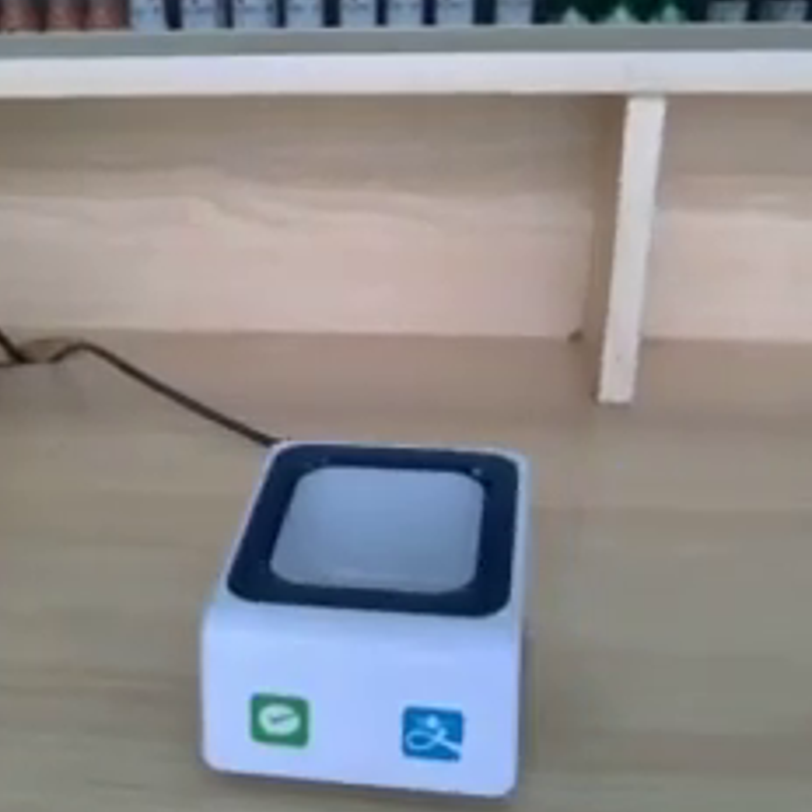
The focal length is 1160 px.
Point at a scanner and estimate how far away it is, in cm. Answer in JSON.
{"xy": [379, 617], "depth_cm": 33.1}
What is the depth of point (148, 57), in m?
0.551
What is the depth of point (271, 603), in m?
0.337
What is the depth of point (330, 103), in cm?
64.1
